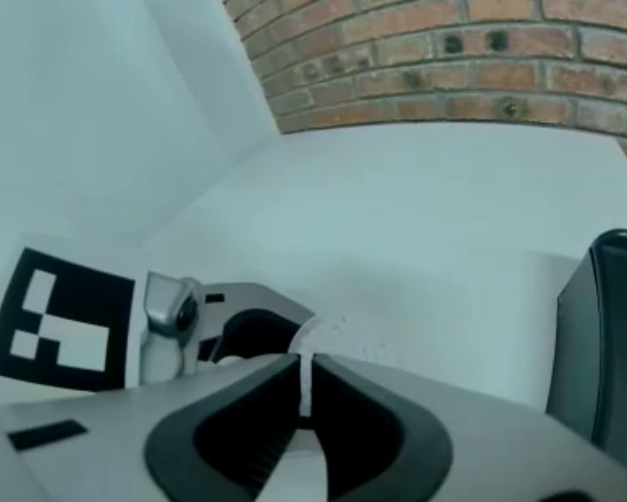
Which is closer to where the photo was taken from, the surface at (356, 157) or the surface at (272, 307)? Answer: the surface at (272, 307)
How far is the surface at (390, 322) from where the picture was taken? Answer: 20.5 centimeters
Work out how far the surface at (325, 257) is from the camera's viewpoint. Answer: 28.7 centimeters
How far off is the surface at (315, 221) from whoever took this picture? Answer: 34.0 centimeters
From where this photo was taken, how far away is the surface at (170, 246)? Answer: 45.3 centimeters
How far away does the surface at (467, 62) sit from the point where this was shot? Answer: 31.3 centimeters
